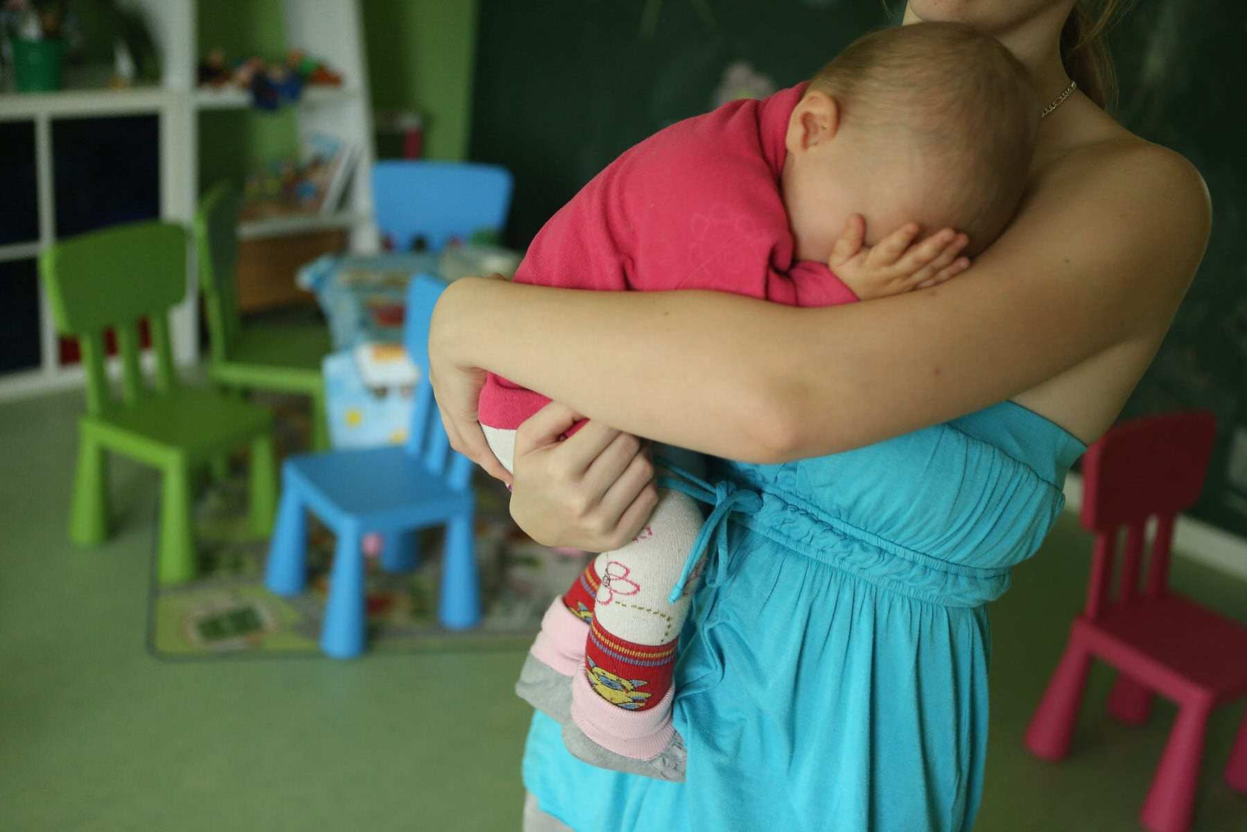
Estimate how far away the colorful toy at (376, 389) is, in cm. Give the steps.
Endpoints: (368, 343), (368, 447)
Physical size: about 29.2 cm
Size in the image = 447 - 343 = 104 px
Focal length: about 1130 px
Depth = focal length * physical size / size in the image = 1130 * 29.2 / 104 = 317.3 cm
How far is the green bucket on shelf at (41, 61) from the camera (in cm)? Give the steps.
Endpoints: (38, 38), (38, 92)
Physical size: about 18.5 cm
Size in the image = 92 - 38 = 54 px
Depth = focal length * physical size / size in the image = 1130 * 18.5 / 54 = 387.1 cm
